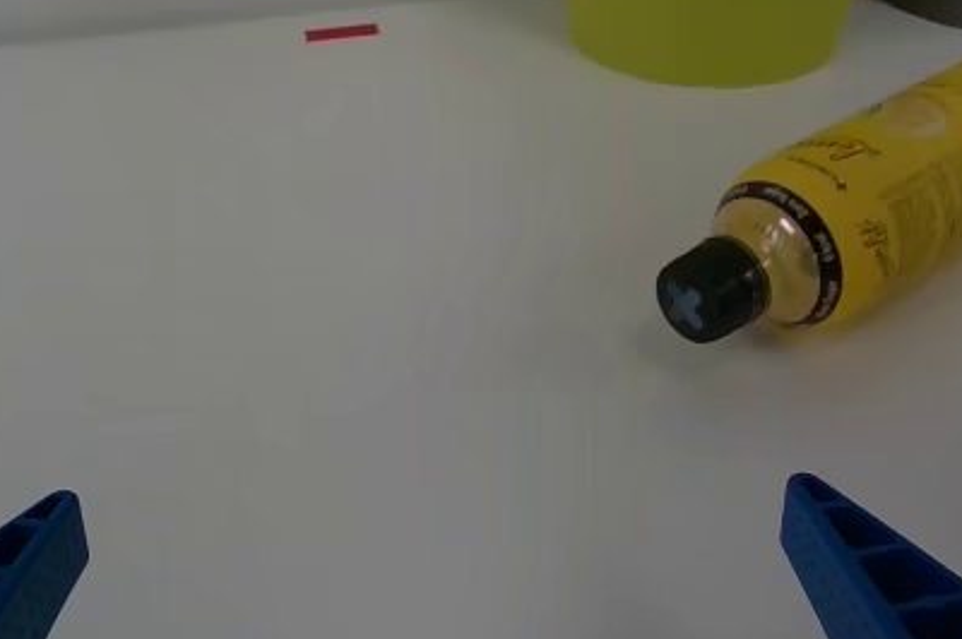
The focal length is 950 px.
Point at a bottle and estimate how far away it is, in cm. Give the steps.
Location: (840, 224)
Endpoints: (818, 134), (897, 291)
Size in the image = √((897 − 818)² + (291 − 134)²) = 176 px
Physical size ≈ 6.1 cm
Depth = focal length × physical size ÷ size in the image = 950 × 6.1 ÷ 176 = 32.9 cm
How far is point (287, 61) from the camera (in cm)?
56.4
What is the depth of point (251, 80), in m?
0.543
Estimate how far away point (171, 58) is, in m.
0.576
